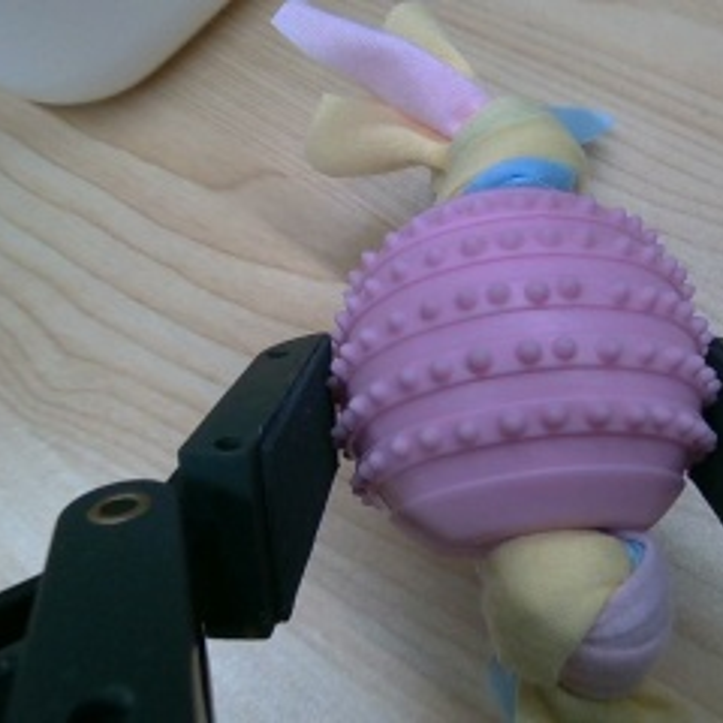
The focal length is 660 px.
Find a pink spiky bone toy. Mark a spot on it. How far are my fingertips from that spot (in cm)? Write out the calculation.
Where the fingertips would meet: at (514, 399), depth ≈ 11.2 cm
Pink spiky bone toy: at (528, 381), depth ≈ 7.6 cm
Forward = object depth - fingertip depth = 7.6 - 11.2 = -3.6 cm
Right of the fingertips ≈ -0.1 cm
Down from the fingertips ≈ -0.4 cm
Straight-line distance = sqrt(forward^2 + right^2 + down^2) = sqrt((-3.6)^2 + (-0.1)^2 + (-0.4)^2) = 3.6 cm
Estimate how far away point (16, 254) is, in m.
0.165
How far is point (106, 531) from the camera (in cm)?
6.2
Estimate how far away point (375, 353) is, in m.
0.086
